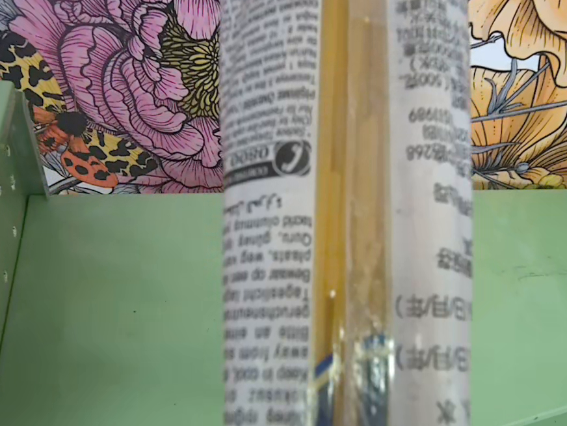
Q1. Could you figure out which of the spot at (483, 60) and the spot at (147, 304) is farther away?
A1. The spot at (483, 60)

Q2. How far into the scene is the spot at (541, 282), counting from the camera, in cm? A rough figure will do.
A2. Around 33cm

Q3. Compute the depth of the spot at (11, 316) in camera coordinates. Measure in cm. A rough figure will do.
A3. Around 25cm

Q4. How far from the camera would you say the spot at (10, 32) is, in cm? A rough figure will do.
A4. Around 40cm

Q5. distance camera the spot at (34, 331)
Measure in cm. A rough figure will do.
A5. Around 25cm

